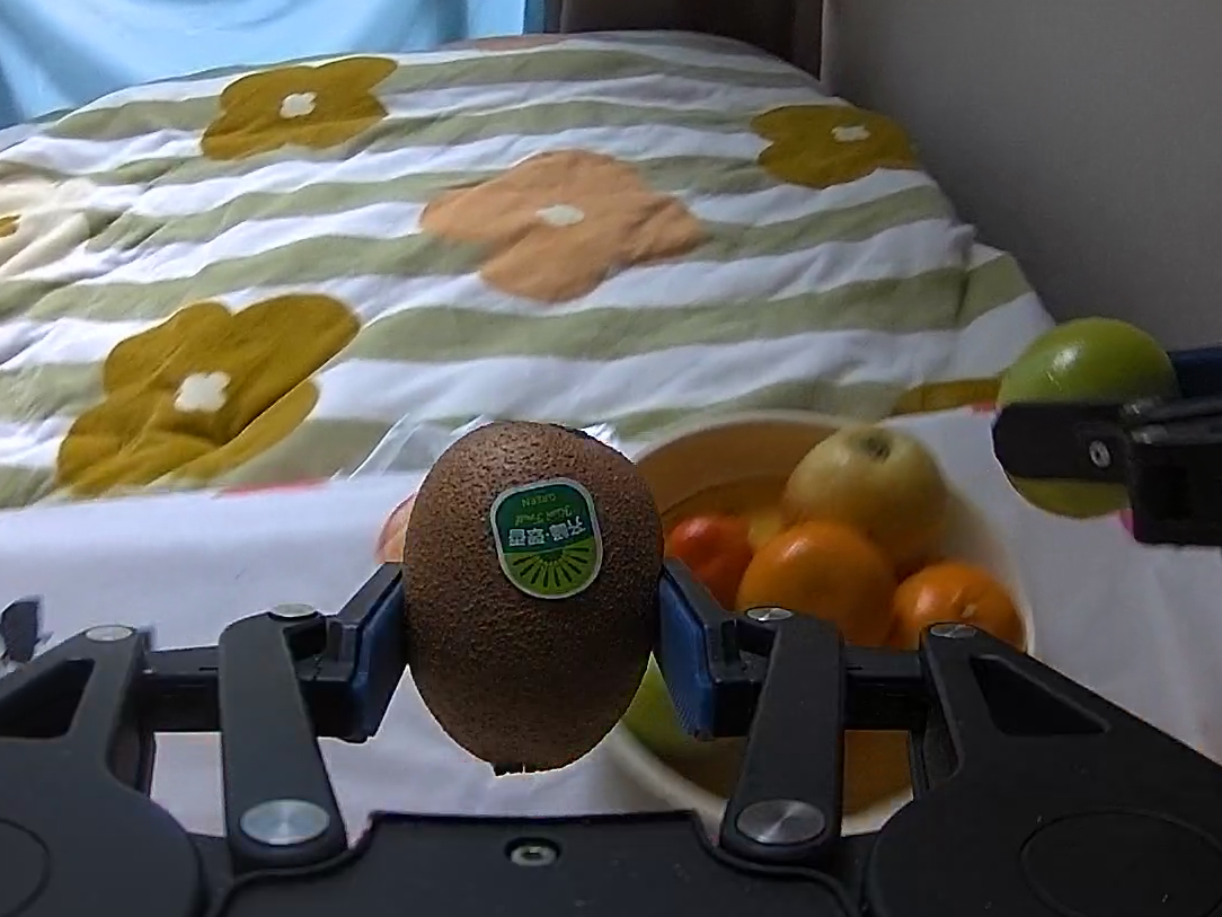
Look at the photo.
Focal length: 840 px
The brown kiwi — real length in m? 0.060 m
